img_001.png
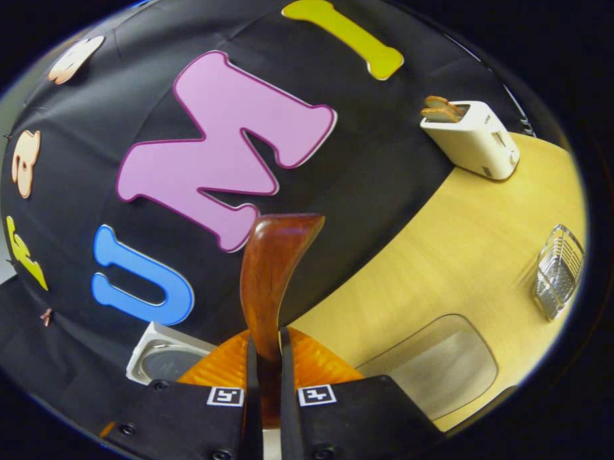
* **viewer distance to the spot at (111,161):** 10.1 inches.
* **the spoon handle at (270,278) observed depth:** 3.4 inches.
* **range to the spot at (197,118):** 10.8 inches.
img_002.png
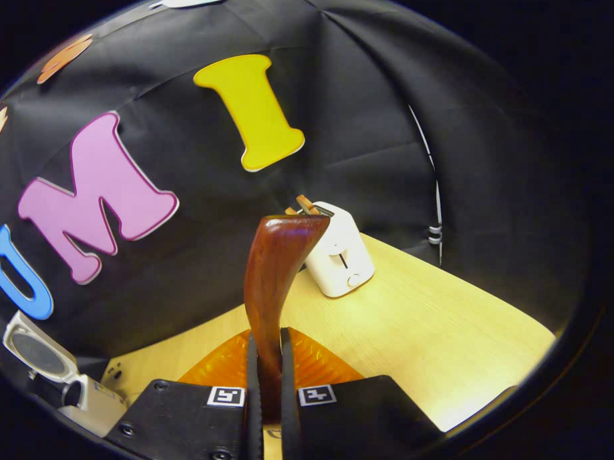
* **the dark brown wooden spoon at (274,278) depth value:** 3.4 inches.
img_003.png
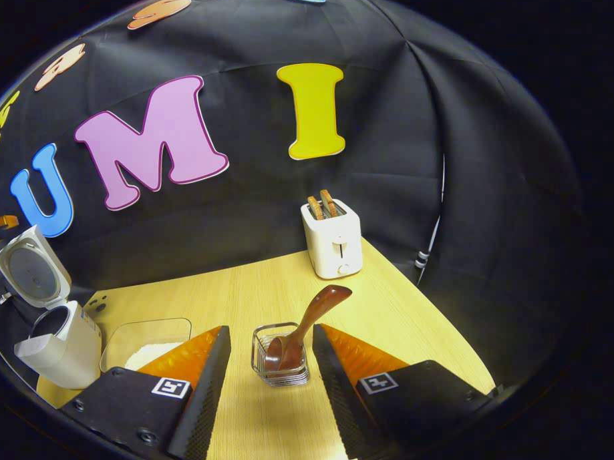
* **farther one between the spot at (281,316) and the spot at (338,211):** The spot at (338,211).
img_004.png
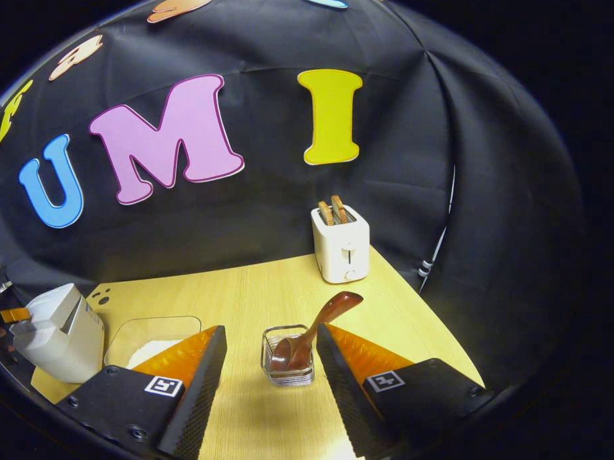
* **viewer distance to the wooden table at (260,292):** 21.1 inches.
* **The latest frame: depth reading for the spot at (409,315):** 15.4 inches.
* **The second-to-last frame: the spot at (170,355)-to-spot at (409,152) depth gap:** 17.6 inches.
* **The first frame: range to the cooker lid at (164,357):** 10.9 inches.
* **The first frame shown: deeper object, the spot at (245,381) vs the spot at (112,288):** The spot at (112,288).
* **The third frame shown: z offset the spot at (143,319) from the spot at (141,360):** 6.8 inches.
